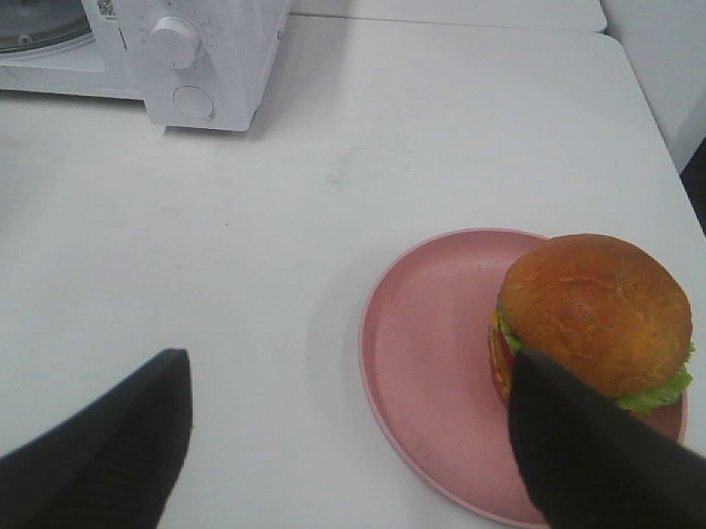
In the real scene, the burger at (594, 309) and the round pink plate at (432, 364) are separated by 4.7 inches, point to point.
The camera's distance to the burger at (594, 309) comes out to 11.8 inches.
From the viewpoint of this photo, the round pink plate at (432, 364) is 15.0 inches away.
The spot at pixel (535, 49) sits 25.3 inches from the camera.
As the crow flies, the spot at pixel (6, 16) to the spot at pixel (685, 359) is 26.0 inches.
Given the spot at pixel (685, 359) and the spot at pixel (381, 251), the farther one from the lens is the spot at pixel (381, 251).
